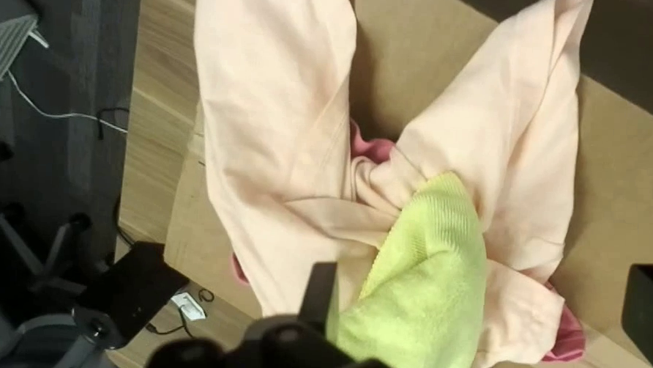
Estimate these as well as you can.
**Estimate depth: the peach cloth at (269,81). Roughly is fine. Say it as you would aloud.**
Thirty-three centimetres

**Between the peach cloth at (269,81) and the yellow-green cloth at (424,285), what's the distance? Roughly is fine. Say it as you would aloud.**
Fifteen centimetres

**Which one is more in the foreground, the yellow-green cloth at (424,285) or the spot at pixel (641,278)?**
The spot at pixel (641,278)

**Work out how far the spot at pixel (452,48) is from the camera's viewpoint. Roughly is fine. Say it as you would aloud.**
Thirty centimetres

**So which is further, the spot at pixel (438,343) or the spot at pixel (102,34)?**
The spot at pixel (102,34)

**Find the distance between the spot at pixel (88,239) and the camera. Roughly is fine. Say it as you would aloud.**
Two hundred forty-three centimetres

